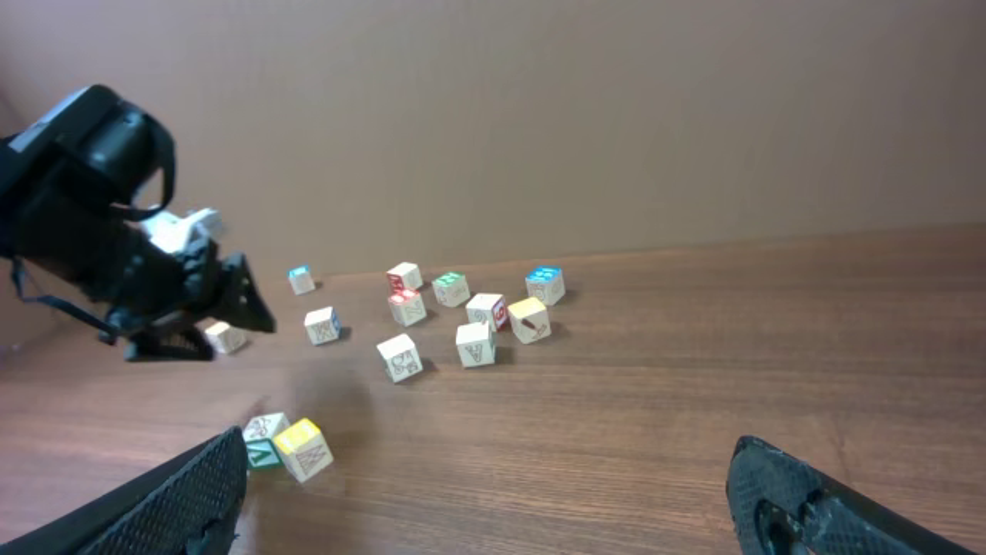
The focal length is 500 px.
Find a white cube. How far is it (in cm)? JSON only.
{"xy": [398, 352], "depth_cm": 45.6}
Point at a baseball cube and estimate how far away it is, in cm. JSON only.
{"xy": [529, 310], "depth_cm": 47.4}
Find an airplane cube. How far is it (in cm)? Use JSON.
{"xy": [473, 333], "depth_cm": 45.6}
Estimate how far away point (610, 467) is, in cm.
32.2
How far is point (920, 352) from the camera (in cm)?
35.1
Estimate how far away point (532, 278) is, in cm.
53.0
